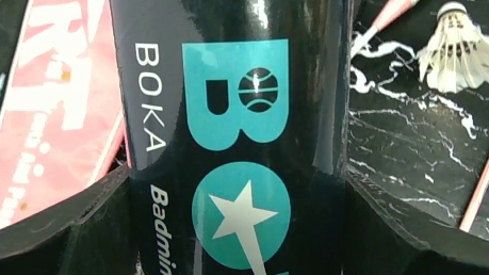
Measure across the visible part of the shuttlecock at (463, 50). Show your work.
Real span ~ 6.4 cm
Endpoints: (444, 92), (476, 25)
Span in pixels = sqrt((476 - 444)**2 + (92 - 25)**2) = 74 px
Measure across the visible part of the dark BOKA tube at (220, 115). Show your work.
Real span ~ 5.7 cm
Endpoints: (126, 115), (346, 115)
Span in pixels = 346 - 126 = 220 px
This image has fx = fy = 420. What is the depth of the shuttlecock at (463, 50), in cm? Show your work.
Distance from the camera = focal length * real span / span in pixels = 420 * 6.4 / 74 = 36.3 cm
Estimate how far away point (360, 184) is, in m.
0.118
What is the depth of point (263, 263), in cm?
10.4
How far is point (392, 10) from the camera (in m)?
0.409
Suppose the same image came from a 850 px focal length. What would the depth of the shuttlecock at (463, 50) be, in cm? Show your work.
Distance from the camera = focal length * real span / span in pixels = 850 * 6.4 / 74 = 73.5 cm
